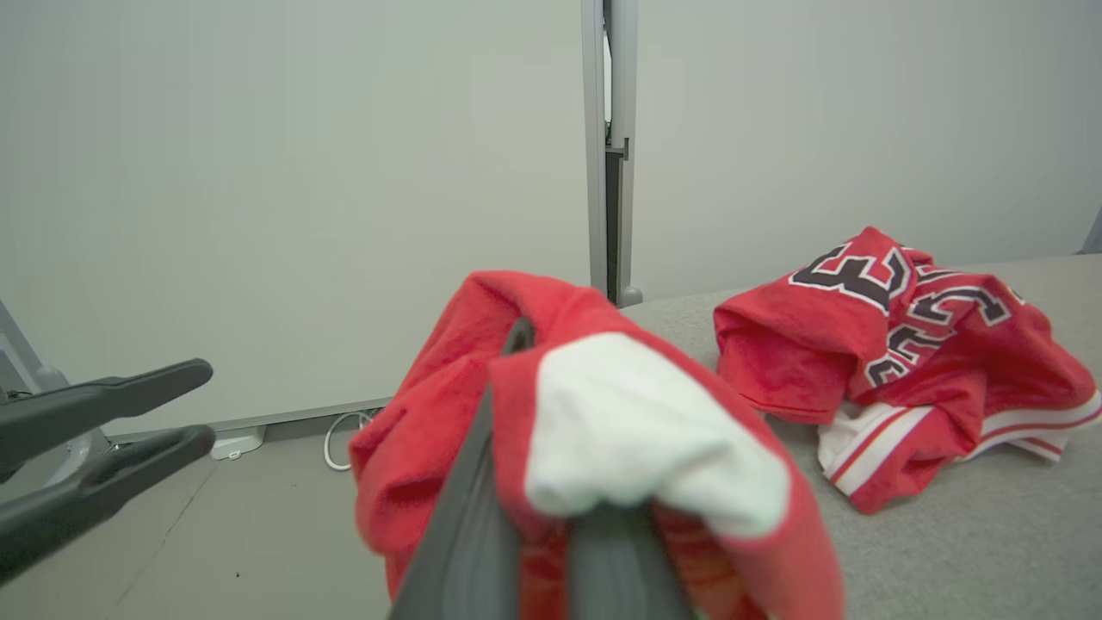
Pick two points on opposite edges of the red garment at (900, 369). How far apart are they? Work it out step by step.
Actual size ≈ 13.5 cm
Opposite edges: (819, 454), (991, 275)
Size in the image = sqrt((991 - 819)^2 + (454 - 275)^2) = 248 px
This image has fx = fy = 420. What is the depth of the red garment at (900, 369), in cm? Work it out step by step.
Depth = focal length * actual size / size in the image = 420 * 13.5 / 248 = 22.9 cm
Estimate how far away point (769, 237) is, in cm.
76.7
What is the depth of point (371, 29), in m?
0.547
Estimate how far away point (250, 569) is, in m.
0.603
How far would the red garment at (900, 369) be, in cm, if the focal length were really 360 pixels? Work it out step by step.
Depth = focal length * actual size / size in the image = 360 * 13.5 / 248 = 19.6 cm
